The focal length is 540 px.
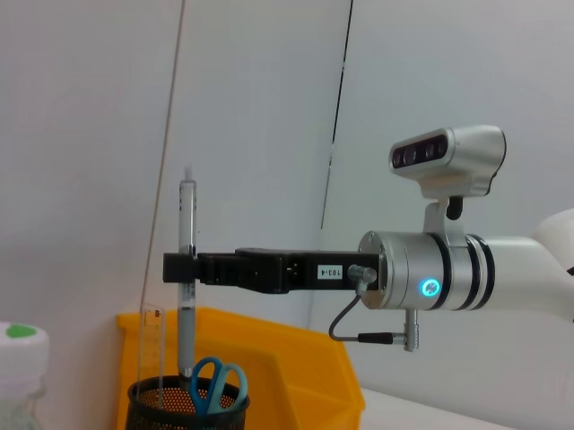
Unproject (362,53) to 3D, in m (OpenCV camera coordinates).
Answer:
(0.133, -0.269, 0.897)

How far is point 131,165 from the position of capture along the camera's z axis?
20.83 inches

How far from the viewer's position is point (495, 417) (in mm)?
765

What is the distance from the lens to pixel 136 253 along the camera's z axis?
1.803 feet

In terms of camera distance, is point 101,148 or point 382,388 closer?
point 101,148

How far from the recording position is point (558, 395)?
73.2 cm

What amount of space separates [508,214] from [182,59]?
49.8 centimetres

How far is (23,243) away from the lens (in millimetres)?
440

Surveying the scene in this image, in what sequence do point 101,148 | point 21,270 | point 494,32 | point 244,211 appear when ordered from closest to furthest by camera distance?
point 21,270, point 101,148, point 244,211, point 494,32

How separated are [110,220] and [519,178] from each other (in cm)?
56.3

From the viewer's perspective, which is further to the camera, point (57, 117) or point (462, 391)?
point (462, 391)

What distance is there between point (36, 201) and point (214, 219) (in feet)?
0.791

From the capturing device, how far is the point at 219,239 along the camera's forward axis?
66.9 cm

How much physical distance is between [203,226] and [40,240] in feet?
0.699

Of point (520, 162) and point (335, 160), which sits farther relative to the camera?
point (335, 160)

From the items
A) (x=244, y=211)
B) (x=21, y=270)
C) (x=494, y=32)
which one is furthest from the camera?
(x=494, y=32)

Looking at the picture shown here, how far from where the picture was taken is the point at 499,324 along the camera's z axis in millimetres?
772

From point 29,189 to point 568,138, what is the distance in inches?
26.57

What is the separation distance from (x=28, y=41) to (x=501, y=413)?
0.727 m

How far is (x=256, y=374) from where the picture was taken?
46.1 centimetres

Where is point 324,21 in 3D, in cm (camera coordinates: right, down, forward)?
(6.6, -30.0, 83.7)

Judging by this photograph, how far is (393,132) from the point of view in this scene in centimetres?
86.4

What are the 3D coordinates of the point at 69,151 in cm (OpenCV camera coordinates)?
(-17.9, -5.6, 46.7)
